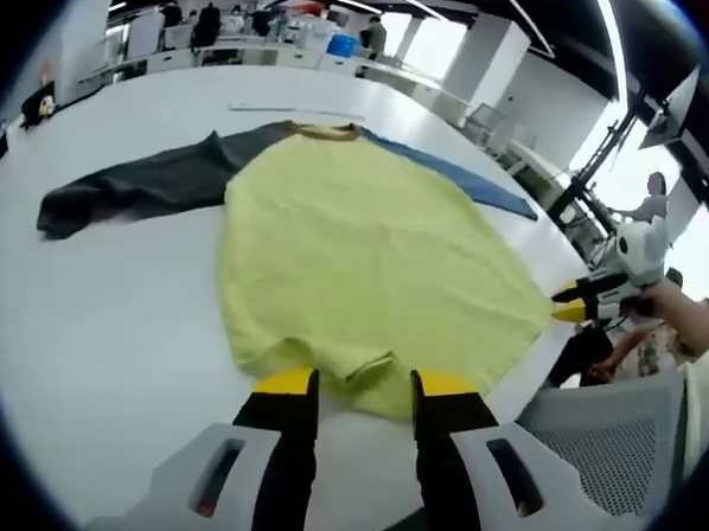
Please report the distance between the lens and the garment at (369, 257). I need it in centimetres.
22.5 centimetres
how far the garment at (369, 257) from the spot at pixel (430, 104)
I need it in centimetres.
329.3 centimetres
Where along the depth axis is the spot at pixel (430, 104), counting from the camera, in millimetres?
2629 millimetres
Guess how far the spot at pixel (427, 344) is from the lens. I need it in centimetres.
18.6 centimetres
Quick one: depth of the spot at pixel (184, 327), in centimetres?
13.8 centimetres
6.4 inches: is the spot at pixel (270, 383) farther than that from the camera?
no
